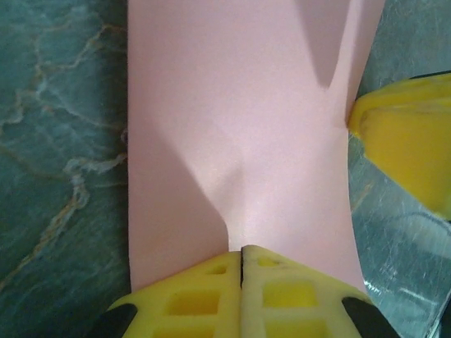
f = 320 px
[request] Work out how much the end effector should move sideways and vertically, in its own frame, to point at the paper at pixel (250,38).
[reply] It's 0.1 centimeters to the right and 6.0 centimeters up.
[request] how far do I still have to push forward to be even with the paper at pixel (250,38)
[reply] That'd be 2.1 centimeters.
